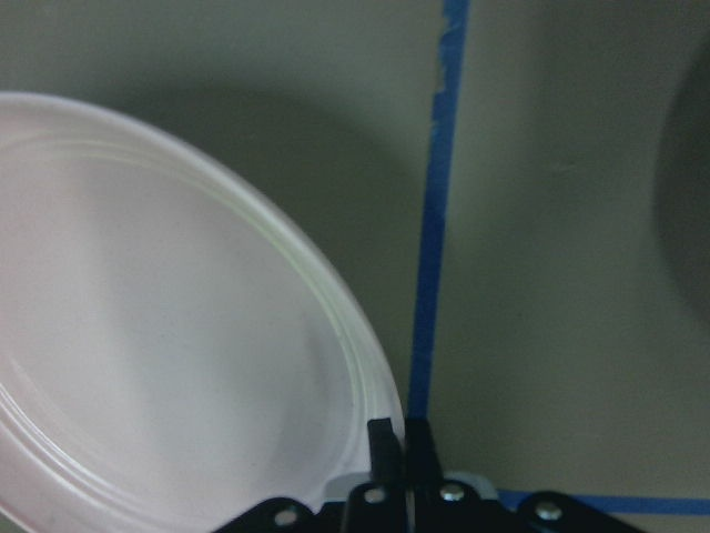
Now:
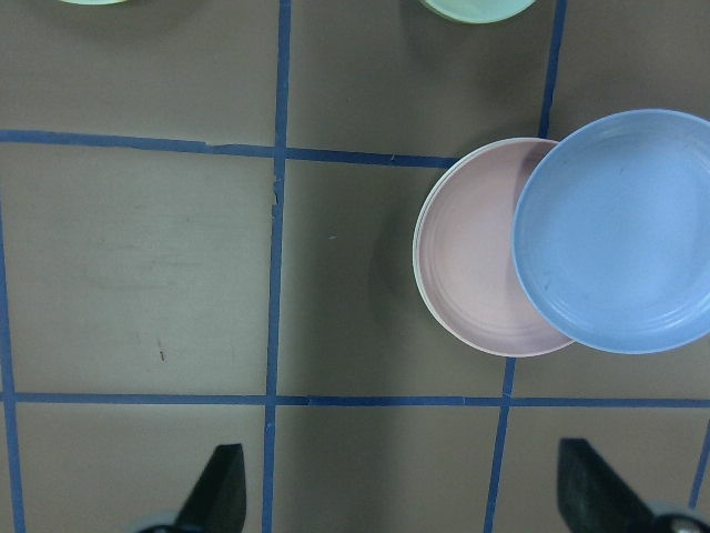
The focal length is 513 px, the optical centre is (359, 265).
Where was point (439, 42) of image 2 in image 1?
out of view
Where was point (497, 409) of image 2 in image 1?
out of view
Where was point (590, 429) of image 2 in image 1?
out of view
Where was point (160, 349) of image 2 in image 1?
hidden
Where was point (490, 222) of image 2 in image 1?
out of view
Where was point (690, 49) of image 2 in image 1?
out of view
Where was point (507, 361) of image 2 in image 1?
out of view
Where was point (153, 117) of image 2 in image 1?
out of view
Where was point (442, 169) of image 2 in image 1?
out of view
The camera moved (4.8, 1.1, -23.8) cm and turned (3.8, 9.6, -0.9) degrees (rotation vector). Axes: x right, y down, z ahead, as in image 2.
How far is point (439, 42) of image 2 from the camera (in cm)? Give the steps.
In image 1: out of view, so can't triangulate
Depth by eye ≈ 45.6 cm
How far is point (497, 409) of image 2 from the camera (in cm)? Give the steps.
In image 1: out of view, so can't triangulate
Depth by eye ≈ 54.2 cm
